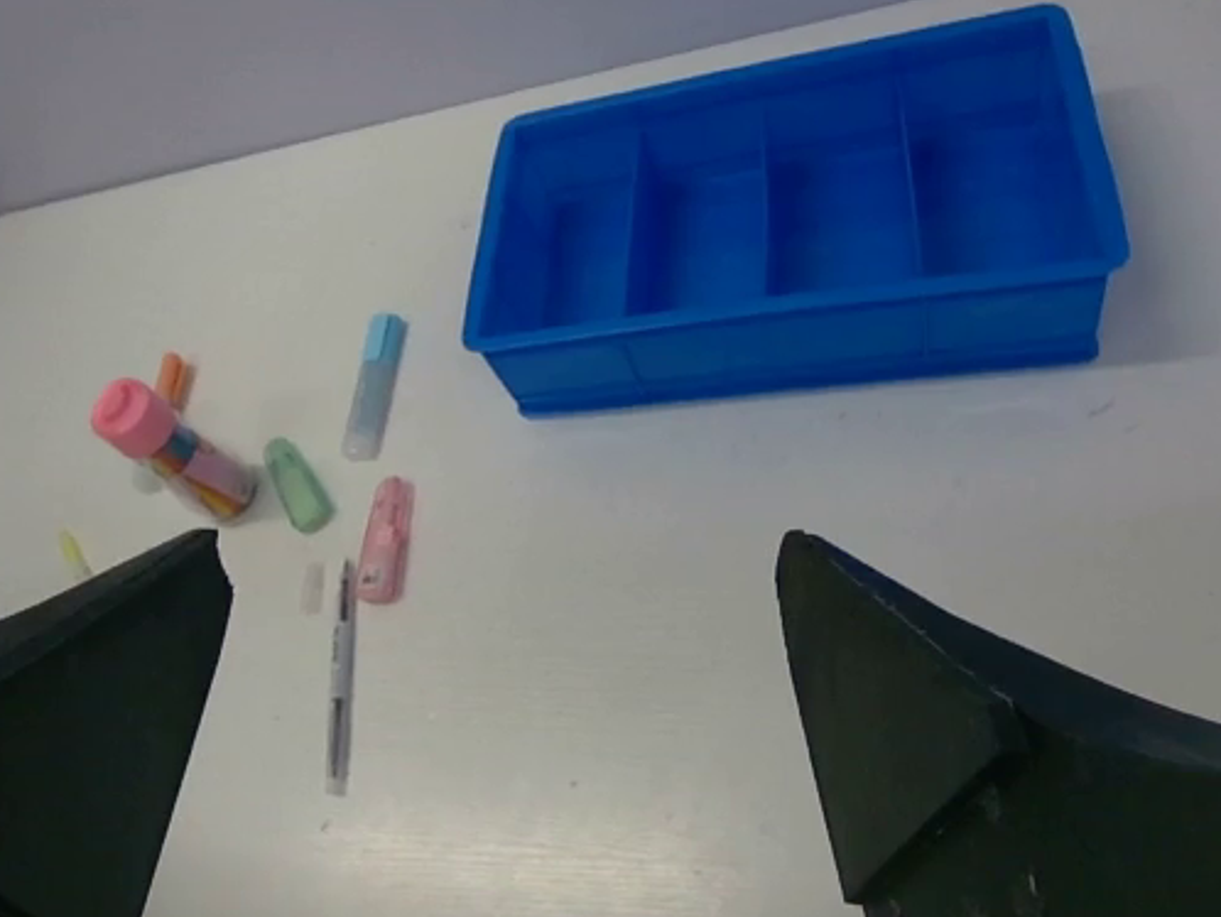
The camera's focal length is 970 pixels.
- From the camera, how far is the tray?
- That's 51.6 cm.
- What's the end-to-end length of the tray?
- around 34.7 cm
